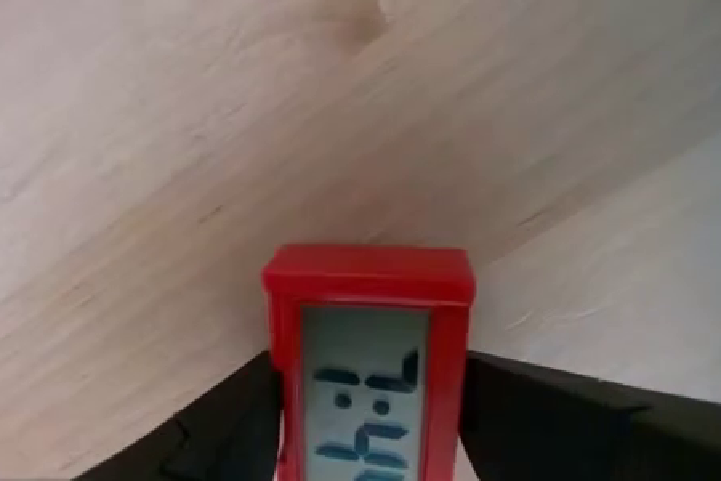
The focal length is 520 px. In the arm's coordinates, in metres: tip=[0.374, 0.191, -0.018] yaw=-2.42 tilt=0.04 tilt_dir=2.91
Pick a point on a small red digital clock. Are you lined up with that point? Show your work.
Small red digital clock: at (369, 420)
Spot straight below the gripper: (373, 375)
Error right in the image ~ -0.003 m
Error up in the image ~ 0.000 m
Image right, in the arm's axes = (cos(yaw), sin(yaw)) = (cos(-2.42), sin(-2.42)) = (-0.751, -0.661)
Image up, in the arm's axes = (-sin(yaw), cos(yaw)) = (0.661, -0.751)
Move = error right * image right + error up * image up = -0.003 * (-0.751, -0.661) + 0.000 * (0.661, -0.751) = (0.002, 0.002) m
New position = tip + move = (0.374, 0.191) + (0.002, 0.002) = (0.376, 0.193) m
Length of the move = sqrt(0.002**2 + 0.002**2) = 0.003 m
Lined up (within 0.02 m)? 0.003 < 0.02, so yes
